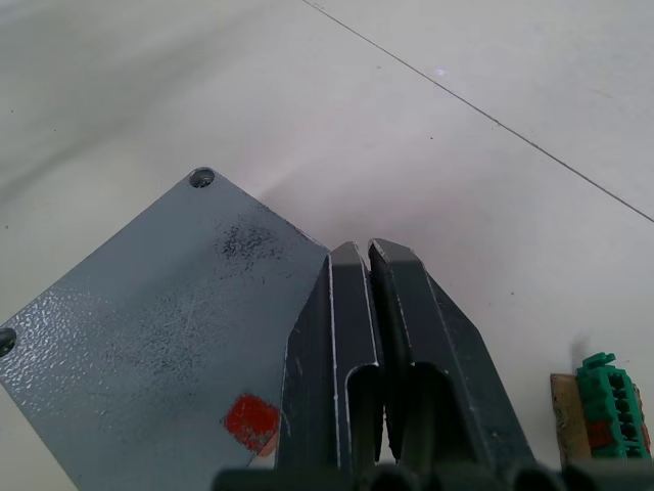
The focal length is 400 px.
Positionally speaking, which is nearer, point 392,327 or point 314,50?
point 392,327

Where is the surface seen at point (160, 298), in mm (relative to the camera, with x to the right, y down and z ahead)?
(-42, 15, 104)

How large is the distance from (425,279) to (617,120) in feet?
0.684

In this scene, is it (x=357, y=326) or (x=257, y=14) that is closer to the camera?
(x=357, y=326)

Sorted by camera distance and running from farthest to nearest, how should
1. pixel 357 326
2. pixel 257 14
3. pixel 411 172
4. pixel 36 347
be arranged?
pixel 257 14, pixel 411 172, pixel 36 347, pixel 357 326

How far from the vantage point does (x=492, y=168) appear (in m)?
0.195

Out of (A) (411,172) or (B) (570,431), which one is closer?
(B) (570,431)

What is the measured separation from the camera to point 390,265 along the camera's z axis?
7.7 cm

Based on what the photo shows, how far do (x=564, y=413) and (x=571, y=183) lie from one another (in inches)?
4.22

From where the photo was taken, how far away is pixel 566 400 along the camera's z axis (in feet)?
0.447

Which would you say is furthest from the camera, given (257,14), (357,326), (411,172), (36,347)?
(257,14)

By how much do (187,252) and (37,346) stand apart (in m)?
0.042

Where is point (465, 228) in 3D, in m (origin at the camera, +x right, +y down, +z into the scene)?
(0.063, -0.006, 0.175)

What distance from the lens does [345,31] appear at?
0.880 feet

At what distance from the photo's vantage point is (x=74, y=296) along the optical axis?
0.105 m

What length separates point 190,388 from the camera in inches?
3.64

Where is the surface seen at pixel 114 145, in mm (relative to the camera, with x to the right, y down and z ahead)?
(-114, -52, 218)

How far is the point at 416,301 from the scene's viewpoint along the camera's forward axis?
0.068m

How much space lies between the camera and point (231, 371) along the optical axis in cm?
9.4

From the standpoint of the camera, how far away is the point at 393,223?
17.9 centimetres

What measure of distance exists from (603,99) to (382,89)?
124 mm
